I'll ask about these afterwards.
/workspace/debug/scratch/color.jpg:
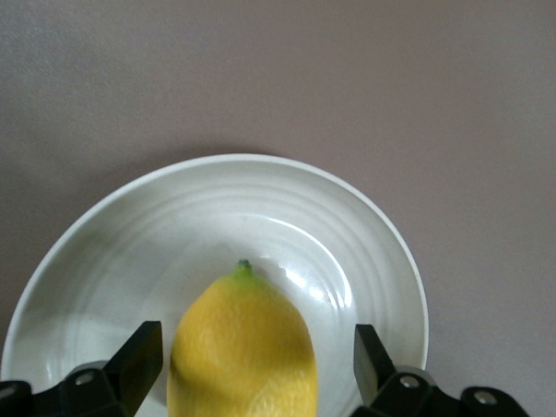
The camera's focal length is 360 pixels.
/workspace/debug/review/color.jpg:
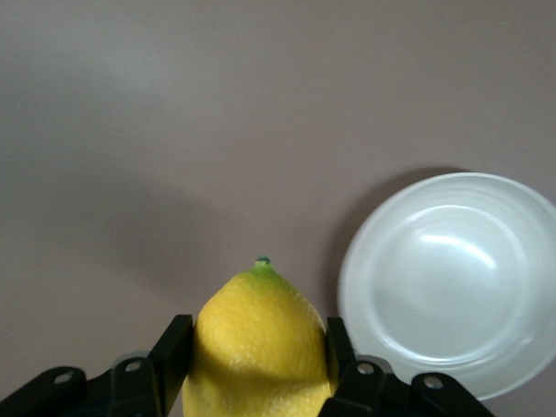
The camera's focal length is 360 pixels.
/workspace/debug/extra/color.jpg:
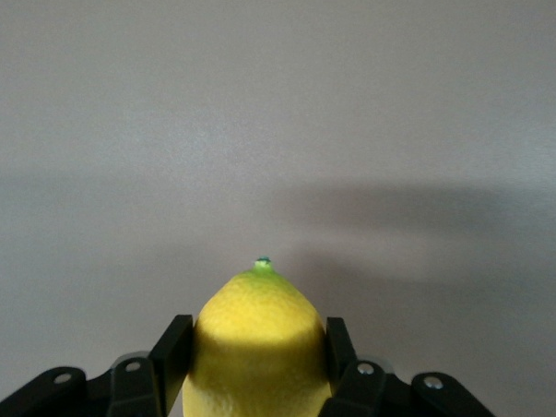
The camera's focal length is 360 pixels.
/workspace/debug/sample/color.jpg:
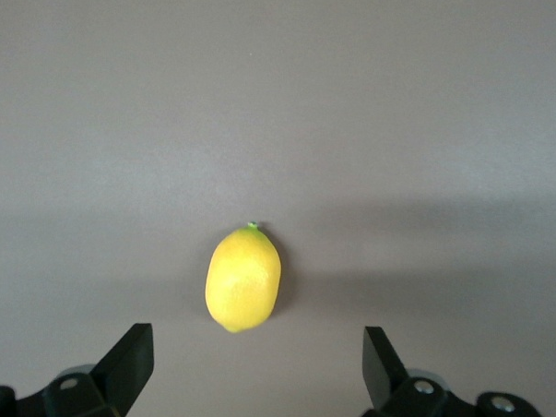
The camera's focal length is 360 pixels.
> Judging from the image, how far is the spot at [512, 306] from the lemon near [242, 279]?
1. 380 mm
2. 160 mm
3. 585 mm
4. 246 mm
4
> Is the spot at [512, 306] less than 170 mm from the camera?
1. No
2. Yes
1
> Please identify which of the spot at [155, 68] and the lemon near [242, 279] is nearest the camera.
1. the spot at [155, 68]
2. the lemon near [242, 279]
2
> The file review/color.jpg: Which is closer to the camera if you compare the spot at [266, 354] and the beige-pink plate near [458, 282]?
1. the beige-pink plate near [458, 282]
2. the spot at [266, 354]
2
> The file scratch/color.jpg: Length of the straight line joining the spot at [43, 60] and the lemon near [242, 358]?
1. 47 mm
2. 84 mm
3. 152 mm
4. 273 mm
3
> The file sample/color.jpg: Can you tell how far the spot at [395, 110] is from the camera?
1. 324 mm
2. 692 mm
1
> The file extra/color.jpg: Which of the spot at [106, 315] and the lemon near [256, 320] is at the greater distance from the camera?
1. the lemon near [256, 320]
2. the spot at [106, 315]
2
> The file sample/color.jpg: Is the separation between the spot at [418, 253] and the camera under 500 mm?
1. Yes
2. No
1
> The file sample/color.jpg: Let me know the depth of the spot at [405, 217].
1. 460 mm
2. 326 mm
2
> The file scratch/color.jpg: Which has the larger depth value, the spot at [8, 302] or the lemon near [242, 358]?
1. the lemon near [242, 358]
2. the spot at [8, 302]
2
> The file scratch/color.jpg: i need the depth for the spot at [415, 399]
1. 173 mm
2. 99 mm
2
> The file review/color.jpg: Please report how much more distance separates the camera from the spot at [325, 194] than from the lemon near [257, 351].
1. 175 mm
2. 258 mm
1
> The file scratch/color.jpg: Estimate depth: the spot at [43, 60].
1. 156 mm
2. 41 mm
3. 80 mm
1
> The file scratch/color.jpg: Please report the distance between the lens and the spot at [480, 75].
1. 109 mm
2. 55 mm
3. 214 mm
3
